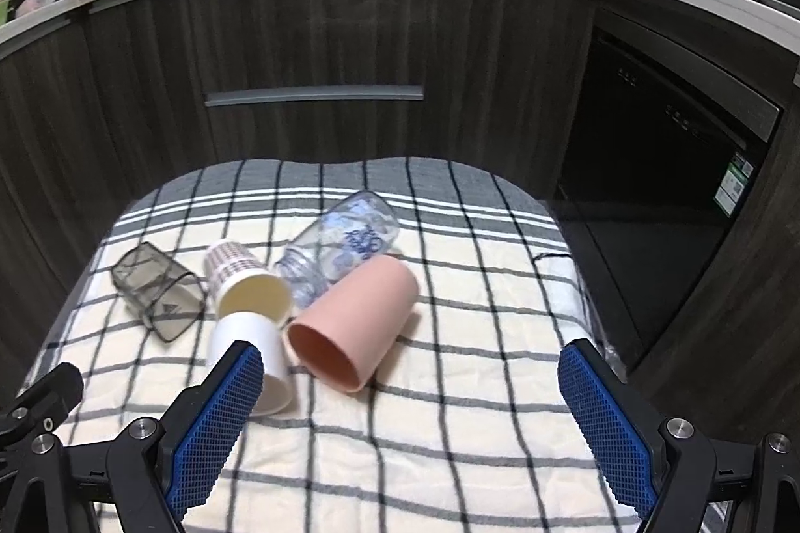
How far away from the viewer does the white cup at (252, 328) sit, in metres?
Somewhere near 0.276 m.
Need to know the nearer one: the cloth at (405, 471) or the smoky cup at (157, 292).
The closer one is the cloth.
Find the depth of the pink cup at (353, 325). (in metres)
0.280 m, roughly.
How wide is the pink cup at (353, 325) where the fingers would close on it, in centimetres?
It measures about 6.6 cm.
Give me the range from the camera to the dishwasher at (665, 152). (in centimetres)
The camera is 57.6 cm from the dishwasher at (665, 152).
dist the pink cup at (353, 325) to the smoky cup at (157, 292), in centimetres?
About 24.3 cm, straight-line.
